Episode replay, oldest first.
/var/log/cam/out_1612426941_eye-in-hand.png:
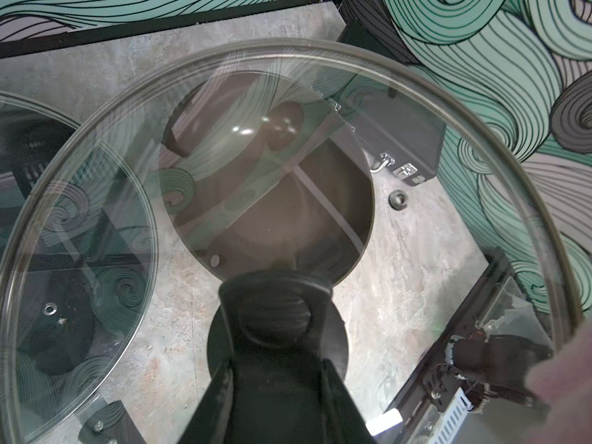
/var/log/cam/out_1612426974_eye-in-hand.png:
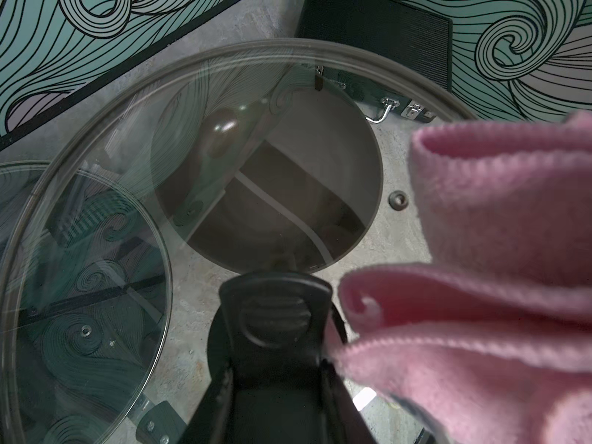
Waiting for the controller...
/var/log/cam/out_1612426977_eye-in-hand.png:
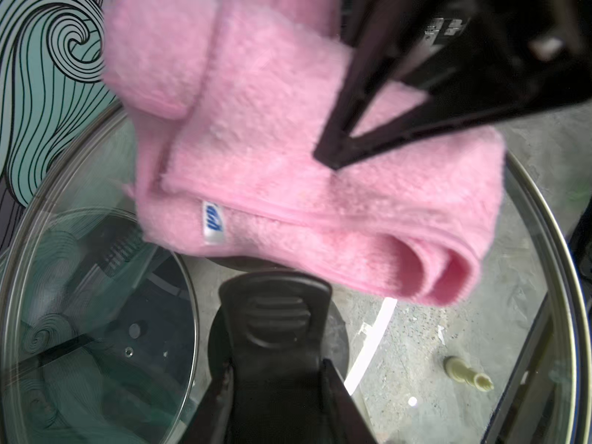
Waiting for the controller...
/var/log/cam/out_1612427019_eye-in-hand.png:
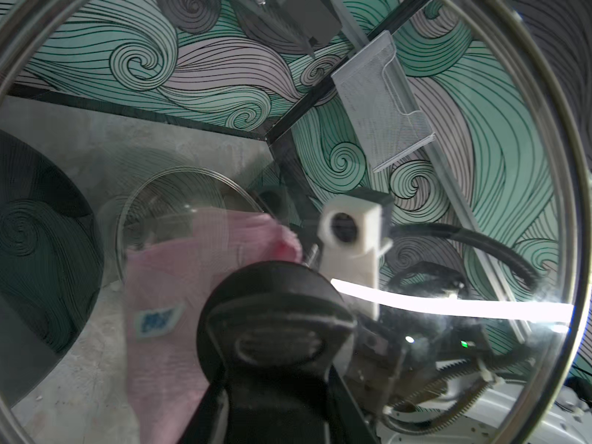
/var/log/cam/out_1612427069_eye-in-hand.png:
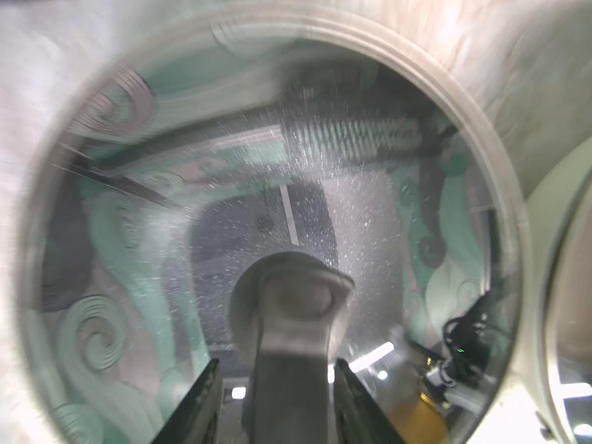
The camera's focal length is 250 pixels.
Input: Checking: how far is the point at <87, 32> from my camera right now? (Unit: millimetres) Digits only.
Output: 210
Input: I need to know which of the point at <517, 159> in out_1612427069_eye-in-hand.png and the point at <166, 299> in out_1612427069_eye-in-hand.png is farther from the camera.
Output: point at <517, 159> in out_1612427069_eye-in-hand.png
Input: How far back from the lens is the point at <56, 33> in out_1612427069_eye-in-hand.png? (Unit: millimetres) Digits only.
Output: 209
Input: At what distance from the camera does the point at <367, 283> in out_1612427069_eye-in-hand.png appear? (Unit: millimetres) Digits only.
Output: 243
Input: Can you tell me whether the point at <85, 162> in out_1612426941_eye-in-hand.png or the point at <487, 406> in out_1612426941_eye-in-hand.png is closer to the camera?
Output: point at <85, 162> in out_1612426941_eye-in-hand.png
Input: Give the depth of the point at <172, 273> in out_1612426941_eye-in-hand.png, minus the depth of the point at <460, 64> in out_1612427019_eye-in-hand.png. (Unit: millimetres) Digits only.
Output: -282
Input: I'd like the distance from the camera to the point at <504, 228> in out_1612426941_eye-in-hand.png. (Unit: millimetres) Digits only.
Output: 636
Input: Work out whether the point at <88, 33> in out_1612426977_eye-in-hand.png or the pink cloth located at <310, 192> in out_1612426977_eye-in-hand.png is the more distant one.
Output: point at <88, 33> in out_1612426977_eye-in-hand.png
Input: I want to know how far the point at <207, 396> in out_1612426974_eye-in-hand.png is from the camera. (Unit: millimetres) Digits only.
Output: 70
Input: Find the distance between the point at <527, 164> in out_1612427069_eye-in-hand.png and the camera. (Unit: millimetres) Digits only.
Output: 265
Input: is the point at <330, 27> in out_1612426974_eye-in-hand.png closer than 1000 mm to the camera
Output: yes
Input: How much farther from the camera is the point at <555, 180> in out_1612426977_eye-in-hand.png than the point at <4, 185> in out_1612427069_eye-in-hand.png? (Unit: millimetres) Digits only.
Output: 161
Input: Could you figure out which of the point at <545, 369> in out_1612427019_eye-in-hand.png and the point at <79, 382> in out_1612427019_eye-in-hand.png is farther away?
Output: point at <79, 382> in out_1612427019_eye-in-hand.png
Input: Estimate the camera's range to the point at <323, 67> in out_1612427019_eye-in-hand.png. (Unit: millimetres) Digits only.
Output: 715
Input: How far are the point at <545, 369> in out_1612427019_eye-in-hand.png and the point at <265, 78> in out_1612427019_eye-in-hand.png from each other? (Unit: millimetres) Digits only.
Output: 692
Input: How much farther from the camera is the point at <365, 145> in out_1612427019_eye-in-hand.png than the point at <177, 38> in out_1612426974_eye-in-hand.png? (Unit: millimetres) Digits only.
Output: 173
